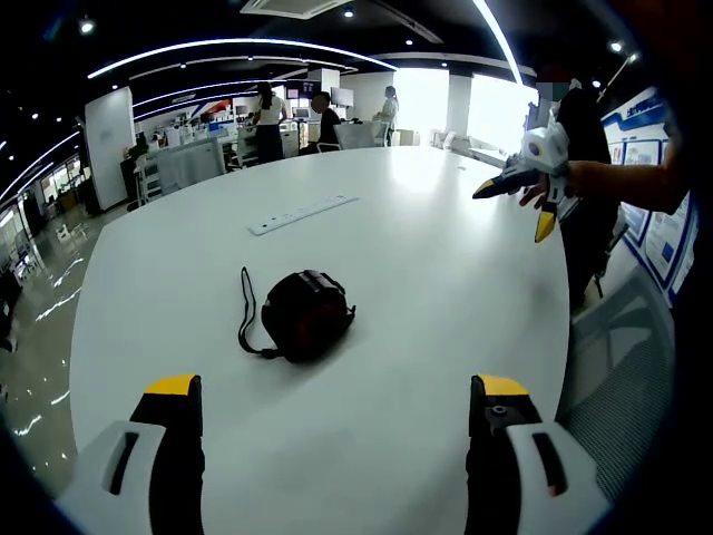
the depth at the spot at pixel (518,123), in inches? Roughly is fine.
approx. 127 in
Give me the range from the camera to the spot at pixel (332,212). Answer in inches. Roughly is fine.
approx. 21 in
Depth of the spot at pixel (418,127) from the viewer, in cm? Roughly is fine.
approx. 509 cm
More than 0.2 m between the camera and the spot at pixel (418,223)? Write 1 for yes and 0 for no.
1
